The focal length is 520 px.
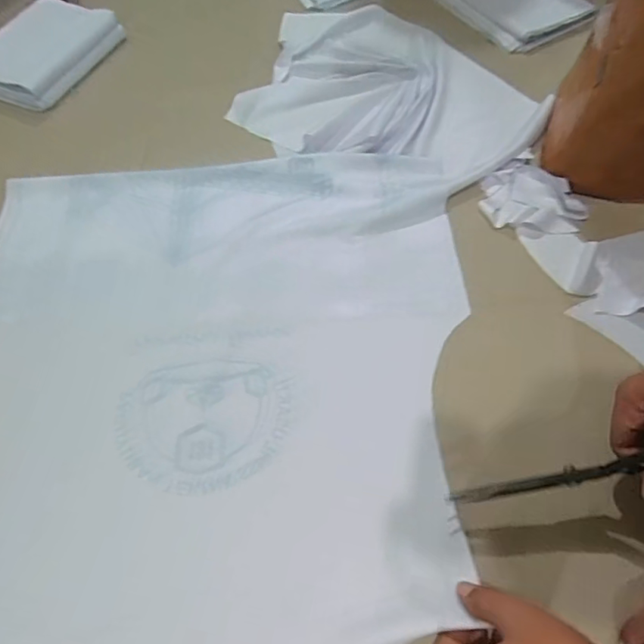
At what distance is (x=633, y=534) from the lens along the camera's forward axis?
0.45 metres

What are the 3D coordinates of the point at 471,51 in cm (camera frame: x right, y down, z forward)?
(23.0, -41.7, 78.8)

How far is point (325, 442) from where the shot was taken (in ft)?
1.66

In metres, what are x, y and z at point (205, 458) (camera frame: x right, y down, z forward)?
(-0.113, 0.132, 0.503)

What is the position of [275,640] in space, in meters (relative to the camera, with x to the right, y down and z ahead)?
(-0.038, 0.257, 0.423)

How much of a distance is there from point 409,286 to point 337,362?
124 millimetres

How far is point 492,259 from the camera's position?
23.64 inches

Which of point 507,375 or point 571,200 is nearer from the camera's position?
point 507,375

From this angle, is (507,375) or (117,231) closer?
(507,375)

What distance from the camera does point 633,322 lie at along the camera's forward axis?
0.55 meters

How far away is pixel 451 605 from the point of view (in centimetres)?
40.8

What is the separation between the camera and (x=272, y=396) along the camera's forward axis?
533 millimetres

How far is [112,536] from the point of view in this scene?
467 millimetres

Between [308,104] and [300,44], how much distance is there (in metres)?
0.13

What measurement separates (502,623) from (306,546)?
0.18 m

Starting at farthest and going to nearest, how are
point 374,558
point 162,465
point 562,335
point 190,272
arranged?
point 190,272
point 562,335
point 162,465
point 374,558

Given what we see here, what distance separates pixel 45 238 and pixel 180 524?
384 mm

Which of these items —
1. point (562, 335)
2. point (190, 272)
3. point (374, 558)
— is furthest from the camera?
point (190, 272)

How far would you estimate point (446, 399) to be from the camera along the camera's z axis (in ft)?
1.72

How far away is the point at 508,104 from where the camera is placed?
71.5 centimetres

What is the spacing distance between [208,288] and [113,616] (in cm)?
32.9

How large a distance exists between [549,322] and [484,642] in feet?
1.04
